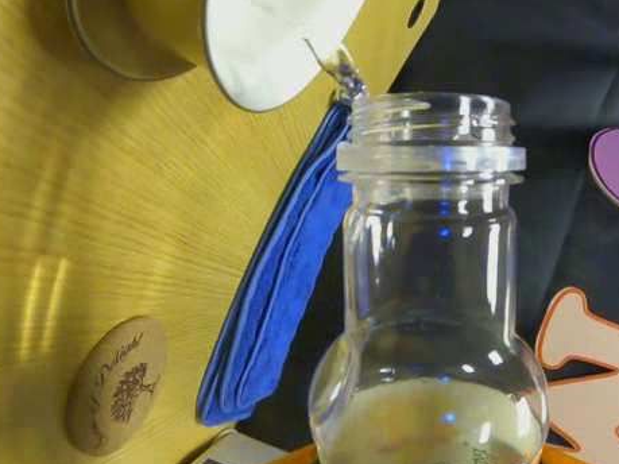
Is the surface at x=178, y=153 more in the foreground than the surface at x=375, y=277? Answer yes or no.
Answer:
No.
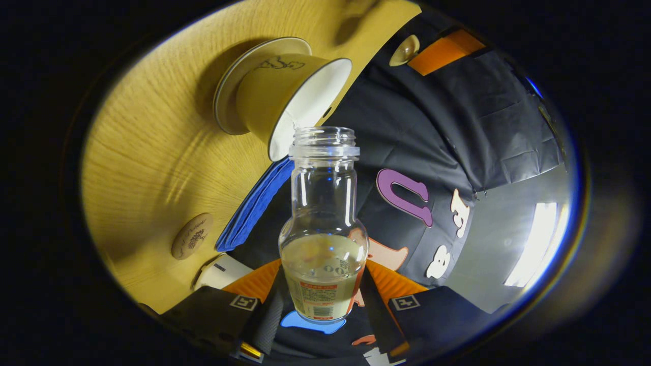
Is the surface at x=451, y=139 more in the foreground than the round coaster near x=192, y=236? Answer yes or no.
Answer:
No.
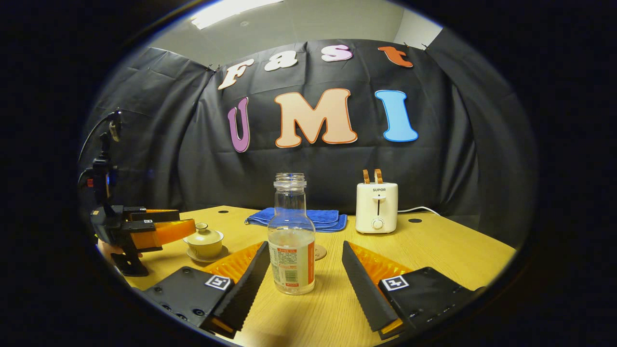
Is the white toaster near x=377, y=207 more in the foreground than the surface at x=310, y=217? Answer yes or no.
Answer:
Yes.
